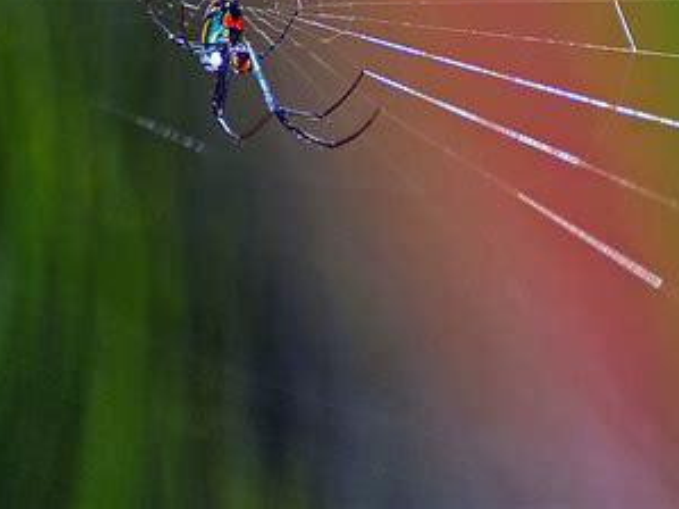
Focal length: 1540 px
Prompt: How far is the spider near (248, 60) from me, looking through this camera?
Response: Maybe 13.2 cm.

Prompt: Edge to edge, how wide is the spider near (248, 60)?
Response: It's about 1.2 cm across.

